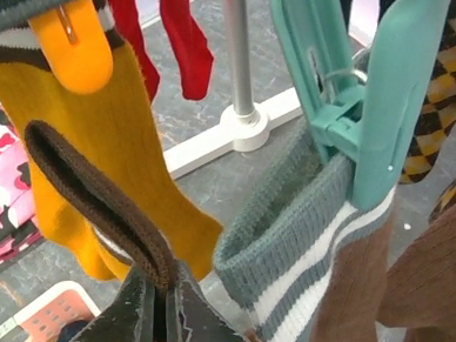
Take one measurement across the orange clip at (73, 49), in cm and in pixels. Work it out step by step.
True size ~ 1.5 cm
Opposite edges: (48, 61), (105, 36)
Size in the image = sqrt((105 - 48)**2 + (61 - 36)**2) = 62 px
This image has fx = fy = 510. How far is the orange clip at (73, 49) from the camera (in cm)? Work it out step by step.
Depth = focal length * true size / size in the image = 510 * 1.5 / 62 = 12.3 cm
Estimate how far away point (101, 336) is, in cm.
8.9
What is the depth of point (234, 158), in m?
0.611
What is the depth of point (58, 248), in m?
0.593
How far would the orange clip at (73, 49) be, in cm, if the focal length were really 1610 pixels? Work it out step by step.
Depth = focal length * true size / size in the image = 1610 * 1.5 / 62 = 39.0 cm
